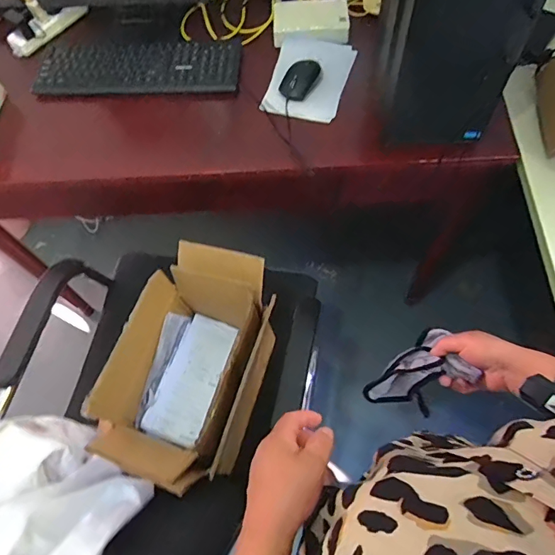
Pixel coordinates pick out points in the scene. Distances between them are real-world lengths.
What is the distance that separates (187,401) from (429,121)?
2.187 ft

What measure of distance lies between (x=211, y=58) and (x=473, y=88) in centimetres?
50.6

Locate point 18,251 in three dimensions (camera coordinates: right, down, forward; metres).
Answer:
(-0.647, -0.065, 1.088)

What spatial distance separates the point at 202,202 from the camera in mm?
875

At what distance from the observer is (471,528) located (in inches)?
8.88

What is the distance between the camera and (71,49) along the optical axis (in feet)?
3.002

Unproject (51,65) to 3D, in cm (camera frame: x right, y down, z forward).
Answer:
(-46.6, -43.8, 90.0)

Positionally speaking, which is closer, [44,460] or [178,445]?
[44,460]

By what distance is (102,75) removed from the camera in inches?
35.31

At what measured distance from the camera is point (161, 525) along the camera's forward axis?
0.597m

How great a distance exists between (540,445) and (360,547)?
0.138 metres

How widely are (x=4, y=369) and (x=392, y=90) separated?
822 millimetres

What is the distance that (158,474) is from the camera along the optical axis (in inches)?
23.96

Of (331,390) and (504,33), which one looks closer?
(504,33)

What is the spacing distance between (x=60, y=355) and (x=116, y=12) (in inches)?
40.70

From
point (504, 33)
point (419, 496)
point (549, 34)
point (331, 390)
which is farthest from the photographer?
point (331, 390)

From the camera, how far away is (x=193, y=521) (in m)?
0.638

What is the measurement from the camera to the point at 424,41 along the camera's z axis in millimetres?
640

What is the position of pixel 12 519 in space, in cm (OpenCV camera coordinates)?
(-25.5, 23.3, 41.9)

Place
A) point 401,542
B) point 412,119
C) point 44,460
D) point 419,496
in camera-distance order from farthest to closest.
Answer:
point 412,119, point 44,460, point 419,496, point 401,542

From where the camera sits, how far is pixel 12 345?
2.547 ft

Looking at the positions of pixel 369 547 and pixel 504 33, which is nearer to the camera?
pixel 369 547

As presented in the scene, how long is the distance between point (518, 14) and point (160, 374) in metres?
0.766
